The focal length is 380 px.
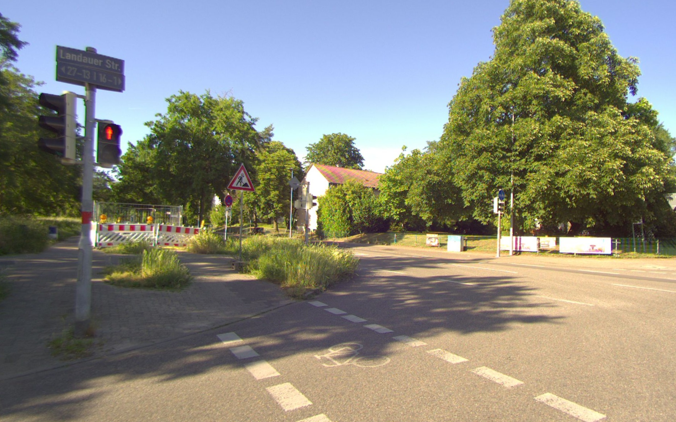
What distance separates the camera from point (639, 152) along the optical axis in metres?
20.2

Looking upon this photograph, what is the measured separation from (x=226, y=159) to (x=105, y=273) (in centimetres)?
1900

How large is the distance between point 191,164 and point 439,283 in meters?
24.9

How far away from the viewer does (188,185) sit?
26.7 meters

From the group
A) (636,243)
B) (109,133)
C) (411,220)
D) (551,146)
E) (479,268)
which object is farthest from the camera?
(411,220)

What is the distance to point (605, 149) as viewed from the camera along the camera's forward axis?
18.0 metres

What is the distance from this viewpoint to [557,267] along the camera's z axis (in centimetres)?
1388

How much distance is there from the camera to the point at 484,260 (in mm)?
16569

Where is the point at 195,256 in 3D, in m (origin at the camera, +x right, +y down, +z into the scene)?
(-4.76, 1.47, 12.74)

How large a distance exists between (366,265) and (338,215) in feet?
89.0

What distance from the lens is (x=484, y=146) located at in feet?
85.4

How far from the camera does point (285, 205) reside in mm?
55456

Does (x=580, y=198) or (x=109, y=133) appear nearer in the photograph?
(x=109, y=133)

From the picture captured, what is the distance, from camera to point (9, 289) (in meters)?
6.74

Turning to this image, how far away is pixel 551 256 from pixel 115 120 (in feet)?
65.2

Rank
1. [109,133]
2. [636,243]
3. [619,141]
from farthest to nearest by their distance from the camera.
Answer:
[636,243] > [619,141] > [109,133]

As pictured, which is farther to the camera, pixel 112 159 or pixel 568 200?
pixel 568 200

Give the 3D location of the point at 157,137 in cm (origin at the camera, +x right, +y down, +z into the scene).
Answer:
(-1389, -544, 2971)

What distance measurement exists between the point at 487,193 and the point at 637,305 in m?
16.6

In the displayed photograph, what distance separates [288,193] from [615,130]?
149ft

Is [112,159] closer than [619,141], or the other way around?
[112,159]

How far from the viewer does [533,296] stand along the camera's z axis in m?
8.01

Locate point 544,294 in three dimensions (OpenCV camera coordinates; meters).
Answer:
(4.65, 1.80, 8.30)
